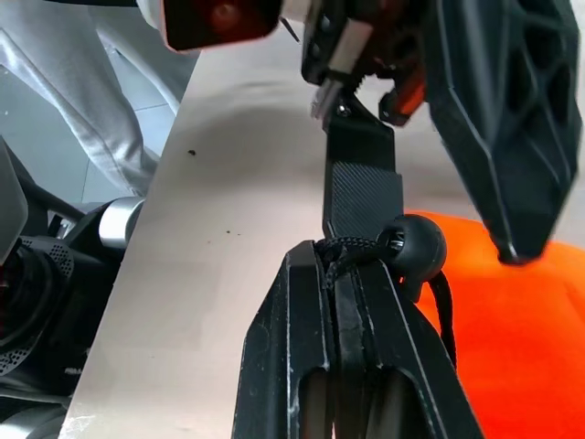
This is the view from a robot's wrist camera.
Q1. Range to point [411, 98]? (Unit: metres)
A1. 0.132 metres

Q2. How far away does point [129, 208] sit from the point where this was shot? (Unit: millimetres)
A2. 362 millimetres

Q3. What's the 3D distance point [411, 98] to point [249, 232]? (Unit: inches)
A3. 5.7 inches

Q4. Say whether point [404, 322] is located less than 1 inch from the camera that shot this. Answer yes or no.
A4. No

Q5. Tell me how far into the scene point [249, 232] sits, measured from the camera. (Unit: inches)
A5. 9.6 inches

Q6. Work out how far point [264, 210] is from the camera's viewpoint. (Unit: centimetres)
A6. 25.1 centimetres

